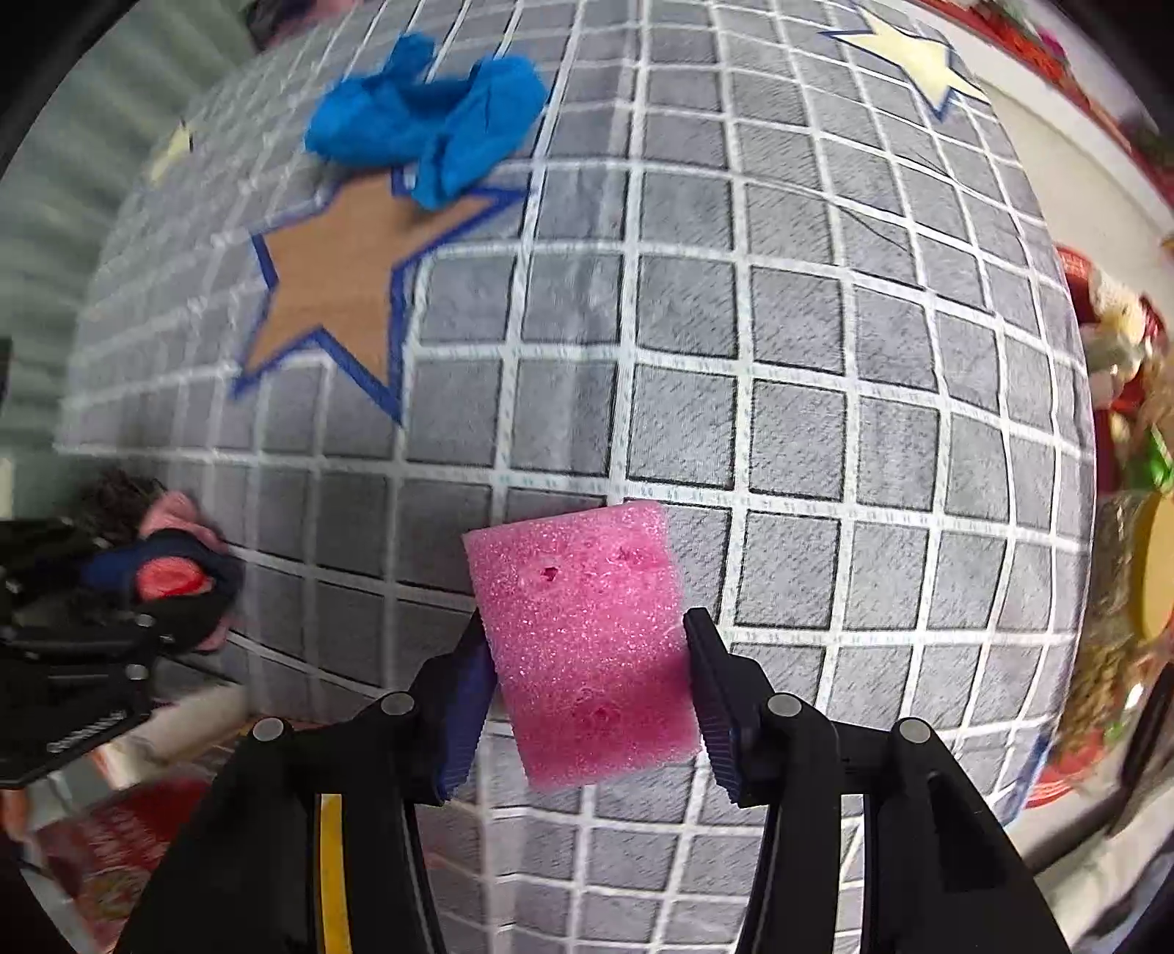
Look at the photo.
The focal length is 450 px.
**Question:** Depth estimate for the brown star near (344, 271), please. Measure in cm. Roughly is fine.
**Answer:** I'd say 15 cm.

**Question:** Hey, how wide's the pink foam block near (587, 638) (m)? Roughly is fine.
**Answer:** I'd estimate 0.05 m.

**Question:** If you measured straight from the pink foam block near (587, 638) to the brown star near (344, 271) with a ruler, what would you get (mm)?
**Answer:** 170 mm

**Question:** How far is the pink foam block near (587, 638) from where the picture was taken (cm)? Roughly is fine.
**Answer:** That's 10 cm.

